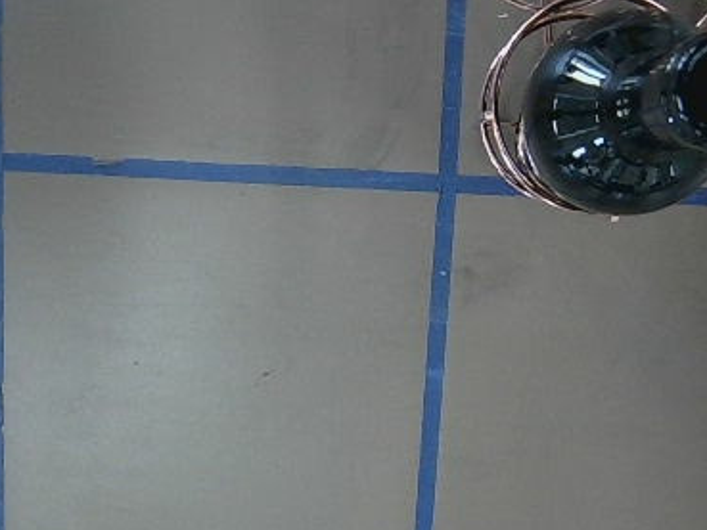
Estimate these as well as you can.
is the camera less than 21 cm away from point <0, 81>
No

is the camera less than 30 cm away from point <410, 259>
No

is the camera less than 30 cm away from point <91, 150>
No

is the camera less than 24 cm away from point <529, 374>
No

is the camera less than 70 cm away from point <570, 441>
Yes

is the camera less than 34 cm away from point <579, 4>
No

